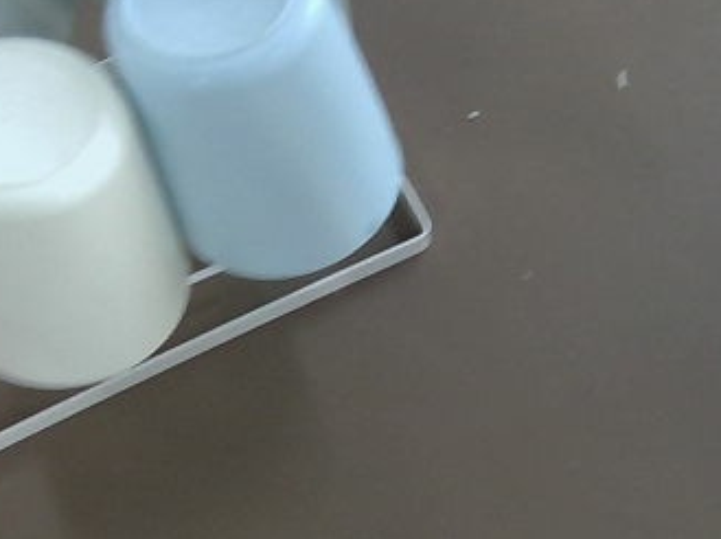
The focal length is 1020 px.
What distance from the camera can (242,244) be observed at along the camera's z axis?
0.969 feet

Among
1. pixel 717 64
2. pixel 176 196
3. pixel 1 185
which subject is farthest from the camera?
pixel 717 64

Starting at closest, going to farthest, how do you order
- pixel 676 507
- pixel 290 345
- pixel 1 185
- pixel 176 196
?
pixel 1 185 < pixel 176 196 < pixel 676 507 < pixel 290 345

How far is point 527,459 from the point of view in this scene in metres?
0.369

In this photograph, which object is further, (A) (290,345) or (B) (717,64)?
(B) (717,64)

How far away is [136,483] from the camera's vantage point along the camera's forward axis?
376mm

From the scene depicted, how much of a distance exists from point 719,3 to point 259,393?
0.249 m

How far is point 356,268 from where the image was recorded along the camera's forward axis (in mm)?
387

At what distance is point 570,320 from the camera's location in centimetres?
38.6

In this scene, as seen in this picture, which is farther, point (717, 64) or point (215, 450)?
point (717, 64)

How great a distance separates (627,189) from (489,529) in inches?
5.62

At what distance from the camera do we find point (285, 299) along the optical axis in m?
0.385

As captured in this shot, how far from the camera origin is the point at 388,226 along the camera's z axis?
0.403 meters

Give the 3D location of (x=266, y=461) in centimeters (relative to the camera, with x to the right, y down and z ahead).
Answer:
(-3.5, 7.1, 37.5)

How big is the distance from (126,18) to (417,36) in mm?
201

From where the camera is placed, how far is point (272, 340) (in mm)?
391

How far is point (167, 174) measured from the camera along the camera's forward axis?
0.911 ft

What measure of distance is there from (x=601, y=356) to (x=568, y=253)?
1.66 inches

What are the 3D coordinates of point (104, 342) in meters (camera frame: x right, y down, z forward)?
(-0.073, 0.021, 0.288)

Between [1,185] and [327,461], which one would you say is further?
[327,461]

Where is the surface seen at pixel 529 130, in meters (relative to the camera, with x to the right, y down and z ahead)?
(0.068, -0.056, 0.413)

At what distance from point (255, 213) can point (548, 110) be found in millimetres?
176

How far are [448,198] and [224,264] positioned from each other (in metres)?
0.127
